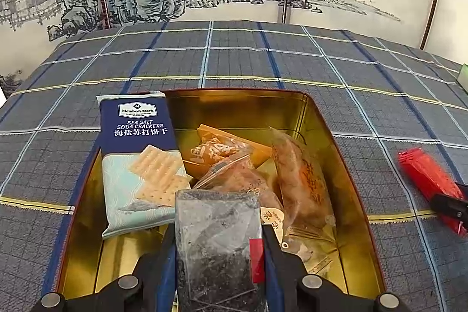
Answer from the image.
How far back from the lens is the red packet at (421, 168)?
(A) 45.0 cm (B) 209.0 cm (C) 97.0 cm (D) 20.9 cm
D
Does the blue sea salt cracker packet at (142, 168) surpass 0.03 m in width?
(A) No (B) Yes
B
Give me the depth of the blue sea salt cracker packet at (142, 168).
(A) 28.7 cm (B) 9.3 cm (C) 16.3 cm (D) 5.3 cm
C
